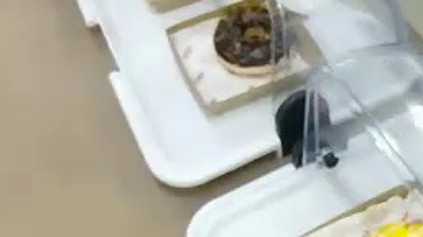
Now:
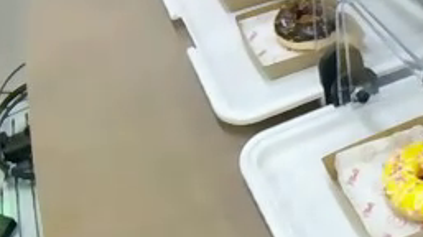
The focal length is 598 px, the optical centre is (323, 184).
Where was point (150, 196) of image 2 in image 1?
out of view
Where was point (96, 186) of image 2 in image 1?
out of view
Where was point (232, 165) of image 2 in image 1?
out of view
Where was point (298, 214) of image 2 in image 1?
out of view
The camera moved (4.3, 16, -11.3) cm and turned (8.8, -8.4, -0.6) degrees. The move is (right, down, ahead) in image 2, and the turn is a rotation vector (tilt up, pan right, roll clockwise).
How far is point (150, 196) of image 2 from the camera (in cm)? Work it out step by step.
Same point in image 1: out of view, so can't triangulate
Depth ~ 65.6 cm
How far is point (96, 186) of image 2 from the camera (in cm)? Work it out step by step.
Same point in image 1: out of view, so can't triangulate
Depth ~ 67.6 cm
